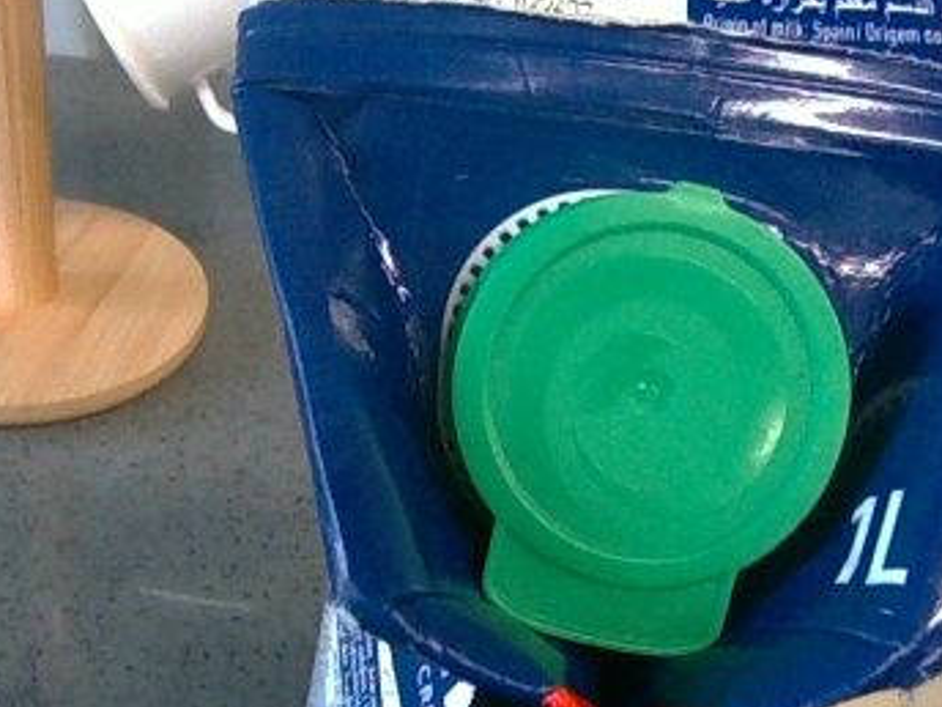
Estimate the green cap's real width, not how big it looks in the image. Give it in centimetres.
2.9 centimetres
Between the wooden mug tree at (6, 226) and the green cap at (647, 404), what's the distance (centimetres)?
I'd say 33.3 centimetres.
